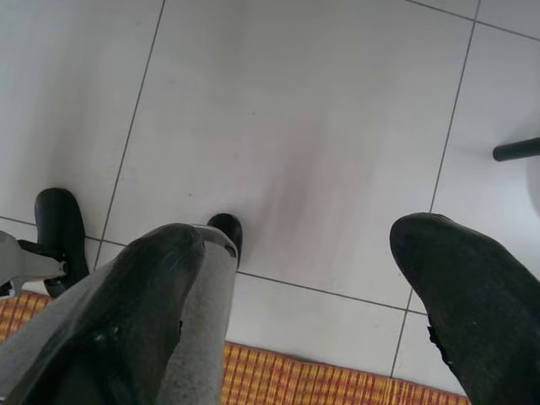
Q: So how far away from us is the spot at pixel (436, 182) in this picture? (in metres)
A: 0.622 m
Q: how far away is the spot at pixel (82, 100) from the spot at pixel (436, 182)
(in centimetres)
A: 64.8 cm
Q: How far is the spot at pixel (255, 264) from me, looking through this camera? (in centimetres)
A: 60.2 cm
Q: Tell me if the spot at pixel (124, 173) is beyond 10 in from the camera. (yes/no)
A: Yes
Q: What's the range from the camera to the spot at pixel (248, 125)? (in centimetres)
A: 60.9 cm
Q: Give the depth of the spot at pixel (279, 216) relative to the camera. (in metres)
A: 0.608 m
